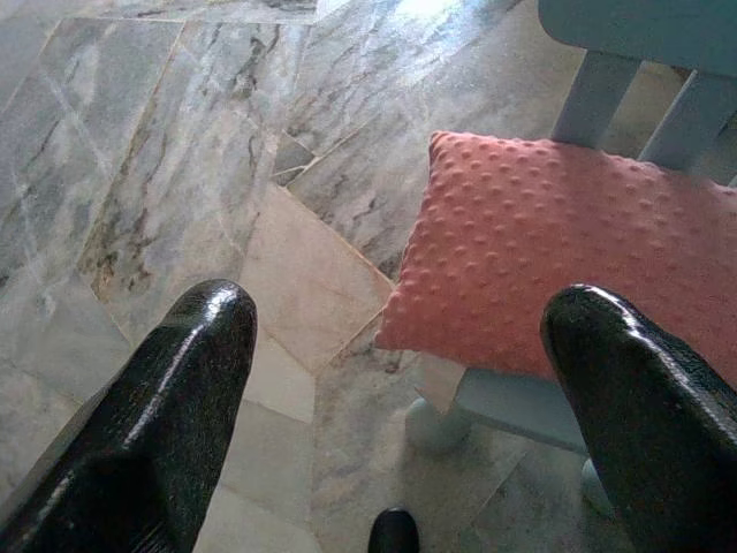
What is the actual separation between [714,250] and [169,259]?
0.81 m

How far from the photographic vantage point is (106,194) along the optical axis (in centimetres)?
92.3

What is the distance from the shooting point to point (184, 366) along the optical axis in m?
0.07

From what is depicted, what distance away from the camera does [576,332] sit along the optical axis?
0.09m

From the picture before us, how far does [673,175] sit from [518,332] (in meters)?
0.21

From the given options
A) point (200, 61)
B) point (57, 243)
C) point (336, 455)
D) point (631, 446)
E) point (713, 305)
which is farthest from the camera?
point (200, 61)

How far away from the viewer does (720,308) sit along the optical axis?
383 millimetres

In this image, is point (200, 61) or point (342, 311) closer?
point (342, 311)

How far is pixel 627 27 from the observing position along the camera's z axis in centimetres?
38.0

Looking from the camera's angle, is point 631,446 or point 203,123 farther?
point 203,123

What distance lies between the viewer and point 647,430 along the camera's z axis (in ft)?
0.23

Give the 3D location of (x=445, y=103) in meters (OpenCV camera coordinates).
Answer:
(0.151, -0.363, 0.998)

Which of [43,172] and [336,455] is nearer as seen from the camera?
[336,455]

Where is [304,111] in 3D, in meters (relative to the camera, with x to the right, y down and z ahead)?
(-0.148, -0.346, 0.999)

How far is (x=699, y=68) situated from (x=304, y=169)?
0.68 metres

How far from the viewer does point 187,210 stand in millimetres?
899

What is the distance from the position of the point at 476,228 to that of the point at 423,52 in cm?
77.7

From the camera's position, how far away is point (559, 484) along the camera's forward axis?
675mm

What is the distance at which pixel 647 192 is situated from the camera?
0.43 m

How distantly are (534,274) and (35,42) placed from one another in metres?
1.31

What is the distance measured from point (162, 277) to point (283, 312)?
9.29 inches

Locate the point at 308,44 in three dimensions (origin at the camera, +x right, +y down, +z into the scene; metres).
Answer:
(-0.154, -0.534, 1.090)

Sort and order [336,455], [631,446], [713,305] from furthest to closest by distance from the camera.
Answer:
[336,455]
[713,305]
[631,446]
